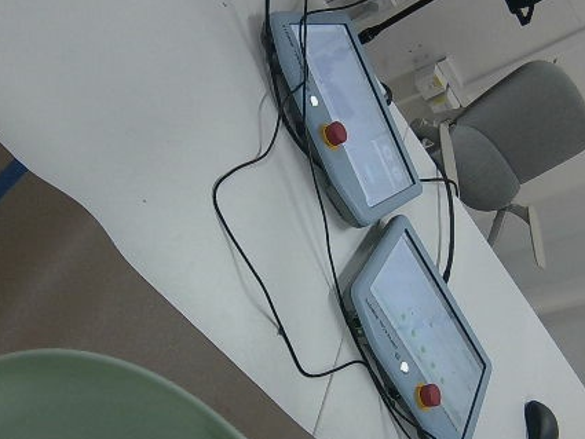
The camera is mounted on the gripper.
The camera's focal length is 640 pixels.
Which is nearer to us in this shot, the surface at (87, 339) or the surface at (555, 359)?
The surface at (87, 339)
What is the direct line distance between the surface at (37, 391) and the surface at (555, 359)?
130.8 cm
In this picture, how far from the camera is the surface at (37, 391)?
19.2 cm
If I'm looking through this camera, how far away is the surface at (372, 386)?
78.9 cm
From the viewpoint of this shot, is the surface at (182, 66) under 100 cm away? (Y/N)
Y
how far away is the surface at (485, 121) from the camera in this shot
172.5 cm
